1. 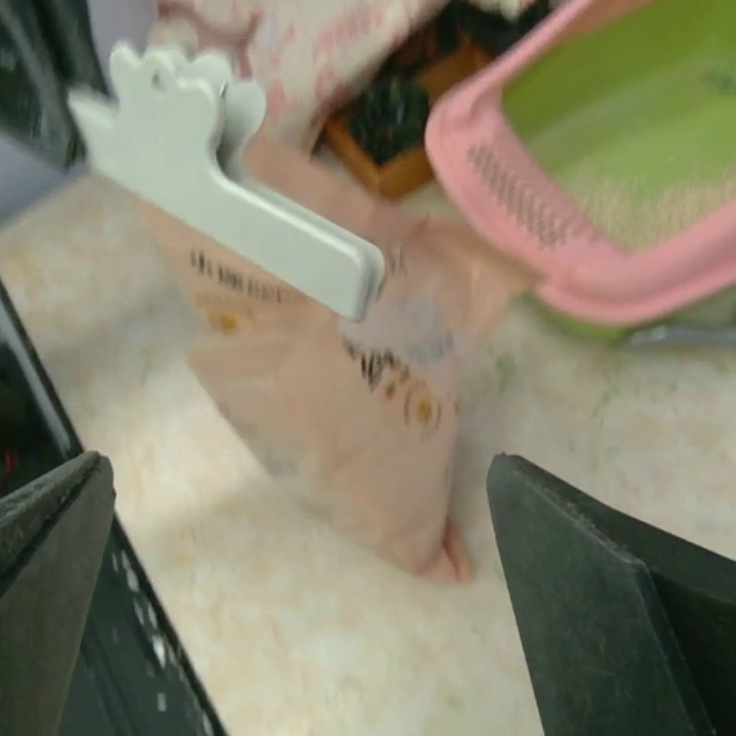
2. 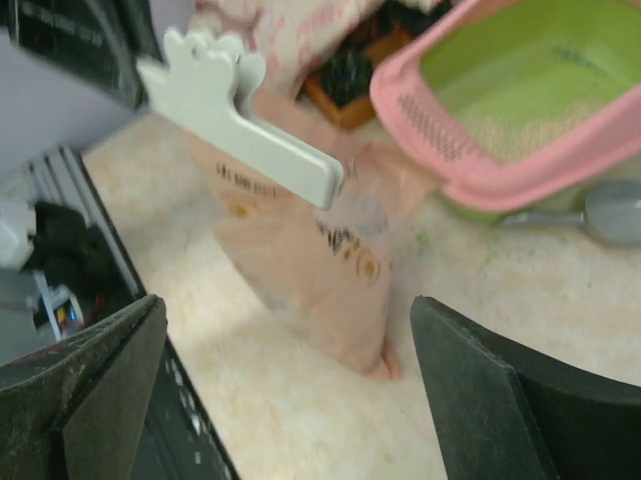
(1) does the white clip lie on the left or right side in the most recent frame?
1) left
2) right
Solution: 1
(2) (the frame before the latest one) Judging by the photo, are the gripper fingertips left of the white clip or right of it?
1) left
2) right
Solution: 2
